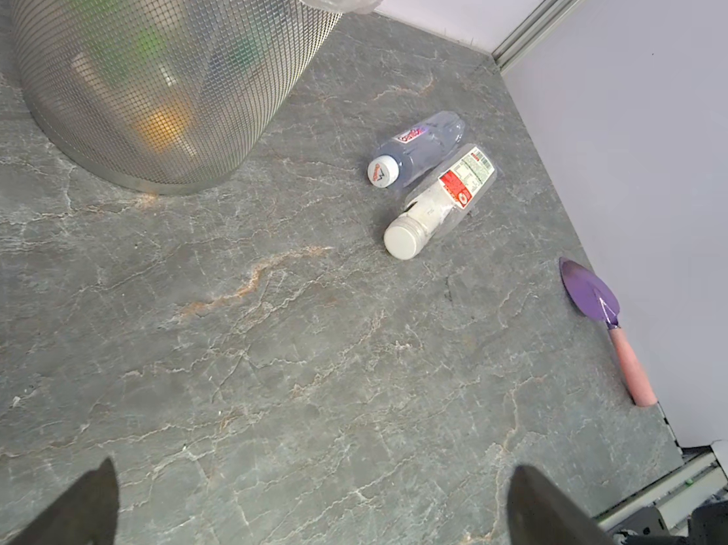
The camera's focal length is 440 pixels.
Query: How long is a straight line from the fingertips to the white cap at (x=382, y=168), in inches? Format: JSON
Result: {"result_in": 17.1}
